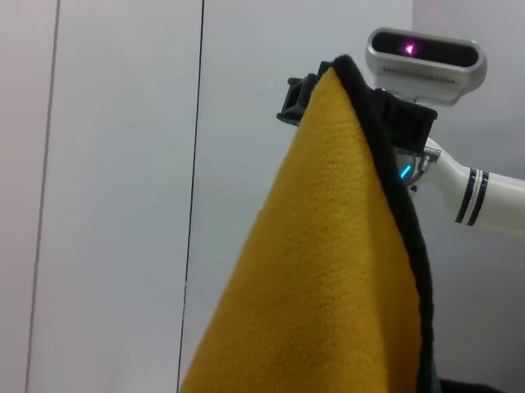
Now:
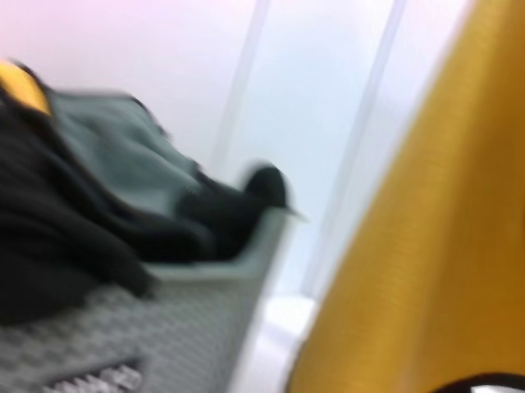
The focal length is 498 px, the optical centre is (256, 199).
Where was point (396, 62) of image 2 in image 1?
[208, 142]
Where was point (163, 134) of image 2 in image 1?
out of view
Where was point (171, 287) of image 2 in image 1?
out of view
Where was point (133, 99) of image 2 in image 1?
out of view
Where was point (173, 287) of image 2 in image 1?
out of view
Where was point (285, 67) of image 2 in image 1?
[90, 190]
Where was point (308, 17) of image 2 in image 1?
[102, 130]
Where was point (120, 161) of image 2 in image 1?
out of view
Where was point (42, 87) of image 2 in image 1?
out of view
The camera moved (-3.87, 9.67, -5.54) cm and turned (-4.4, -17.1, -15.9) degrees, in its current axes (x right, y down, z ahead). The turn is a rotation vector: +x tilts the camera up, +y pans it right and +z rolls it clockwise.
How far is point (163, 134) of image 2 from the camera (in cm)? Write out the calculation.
In image 1: out of view, so can't triangulate
Depth by eye ≈ 42.7 cm
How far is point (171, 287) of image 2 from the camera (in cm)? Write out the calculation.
In image 1: out of view, so can't triangulate
Depth by eye ≈ 22.8 cm
